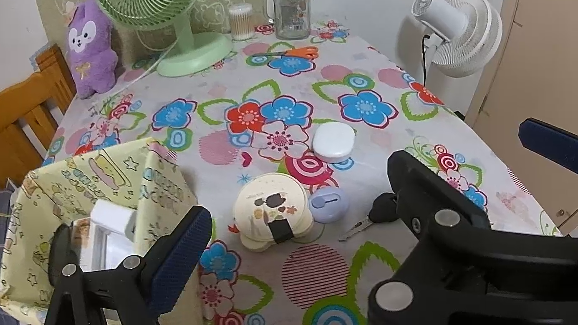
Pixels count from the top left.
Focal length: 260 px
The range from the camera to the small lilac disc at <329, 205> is 24 cm.
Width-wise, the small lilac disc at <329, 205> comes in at 4 cm.
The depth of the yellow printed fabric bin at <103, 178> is 18 cm.
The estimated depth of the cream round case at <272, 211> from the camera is 23 cm.
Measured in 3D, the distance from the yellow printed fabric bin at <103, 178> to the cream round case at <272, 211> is 17 cm.
